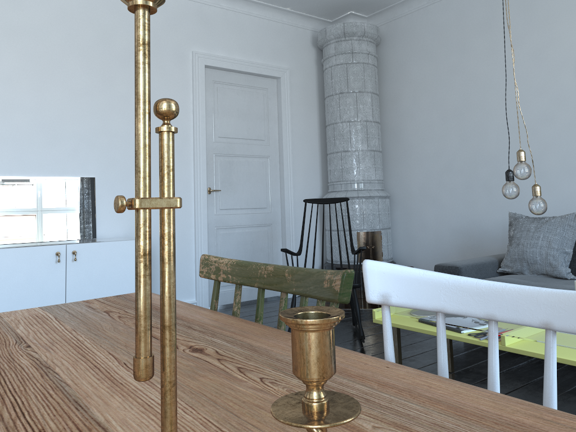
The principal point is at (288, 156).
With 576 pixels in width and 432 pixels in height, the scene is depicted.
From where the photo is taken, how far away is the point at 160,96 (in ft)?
14.9

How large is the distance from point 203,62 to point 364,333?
287 centimetres

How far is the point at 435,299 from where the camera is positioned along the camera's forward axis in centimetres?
69

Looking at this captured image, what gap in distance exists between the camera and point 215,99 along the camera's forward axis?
497 cm

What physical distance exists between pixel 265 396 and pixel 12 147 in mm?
3852

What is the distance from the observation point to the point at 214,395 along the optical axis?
1.85 ft

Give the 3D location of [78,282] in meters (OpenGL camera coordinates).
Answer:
(-1.45, -0.87, -3.44)

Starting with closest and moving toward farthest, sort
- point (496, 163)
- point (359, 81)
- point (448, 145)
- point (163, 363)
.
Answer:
point (163, 363), point (496, 163), point (448, 145), point (359, 81)

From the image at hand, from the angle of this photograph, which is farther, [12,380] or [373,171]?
[373,171]

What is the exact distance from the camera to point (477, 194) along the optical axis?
4652 mm

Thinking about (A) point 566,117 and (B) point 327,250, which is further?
(B) point 327,250

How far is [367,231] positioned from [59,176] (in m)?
2.93

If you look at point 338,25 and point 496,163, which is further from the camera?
point 338,25

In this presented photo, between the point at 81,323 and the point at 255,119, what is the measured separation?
432cm

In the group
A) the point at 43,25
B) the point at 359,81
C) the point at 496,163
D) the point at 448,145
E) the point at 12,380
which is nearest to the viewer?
the point at 12,380

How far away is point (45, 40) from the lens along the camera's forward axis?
4.00m

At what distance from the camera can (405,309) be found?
8.85 metres

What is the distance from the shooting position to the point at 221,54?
5.00 meters

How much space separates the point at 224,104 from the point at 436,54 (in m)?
2.22

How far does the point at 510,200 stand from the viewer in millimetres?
4394

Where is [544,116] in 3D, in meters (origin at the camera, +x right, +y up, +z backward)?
(2.16, 0.34, -4.18)

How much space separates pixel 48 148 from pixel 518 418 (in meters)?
4.07

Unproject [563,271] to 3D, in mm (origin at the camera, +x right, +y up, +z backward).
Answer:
(1855, -773, -3330)
